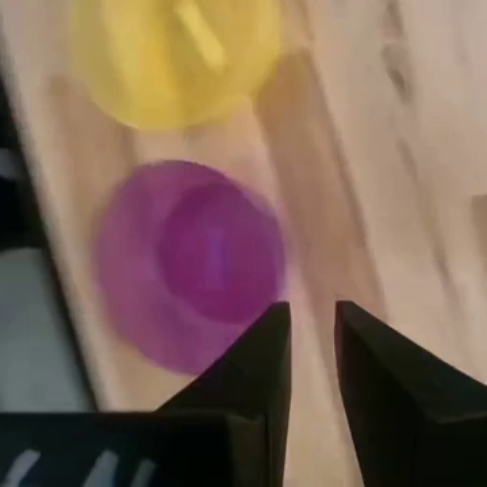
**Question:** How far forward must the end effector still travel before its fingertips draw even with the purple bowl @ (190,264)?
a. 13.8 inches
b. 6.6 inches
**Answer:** b

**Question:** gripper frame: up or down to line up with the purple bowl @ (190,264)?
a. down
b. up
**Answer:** a

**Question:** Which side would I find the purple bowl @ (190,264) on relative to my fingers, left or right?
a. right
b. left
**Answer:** b

